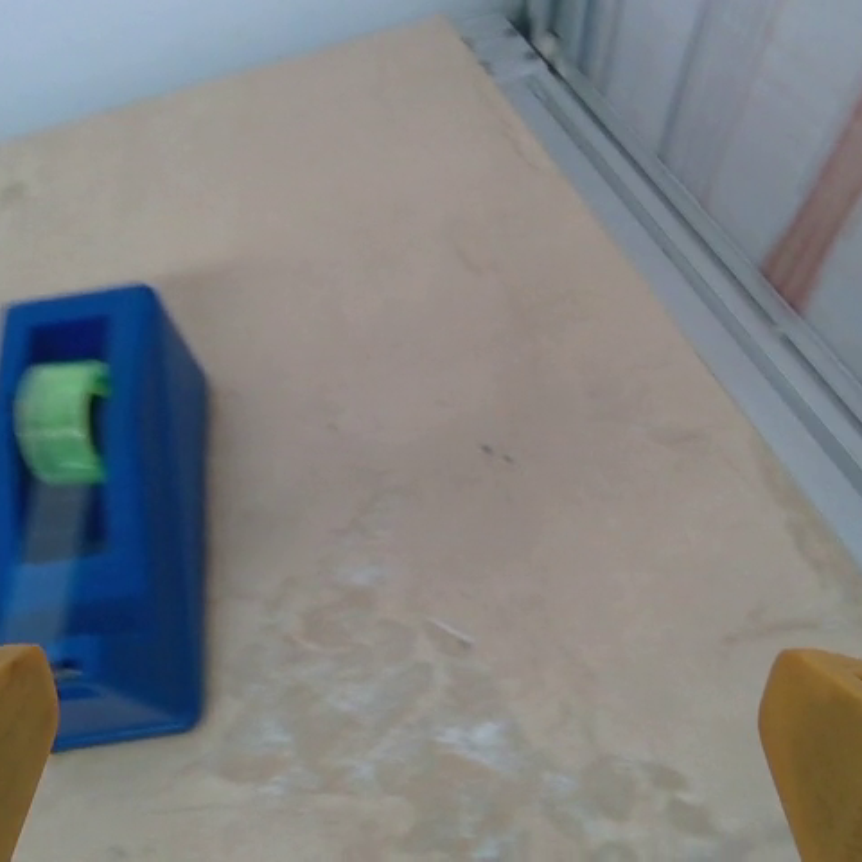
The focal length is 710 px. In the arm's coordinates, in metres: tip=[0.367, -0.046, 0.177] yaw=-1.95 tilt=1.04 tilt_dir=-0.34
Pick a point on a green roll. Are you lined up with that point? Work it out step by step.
Green roll: at (56, 395)
Where the gripper would land if lowered vertically: (442, 796)
Error right in the picture ≈ -0.117 m
Error up in the picture ≈ 0.106 m
Picture right, in the arm's axes = (cos(yaw), sin(yaw)) = (cos(-1.95), sin(-1.95)) = (-0.370, -0.929)
Picture up, in the arm's axes = (-sin(yaw), cos(yaw)) = (0.929, -0.370)
Move = error right × picture right + error up × picture up = -0.117 × (-0.370, -0.929) + 0.106 × (0.929, -0.370) = (0.142, 0.069) m
Target = tip + move = (0.367, -0.046) + (0.142, 0.069) = (0.509, 0.023) m
Distance to move = √(0.142² + 0.069²) = 0.158 m
Lined up (within 0.02 m)? 0.158 ≥ 0.02, so no
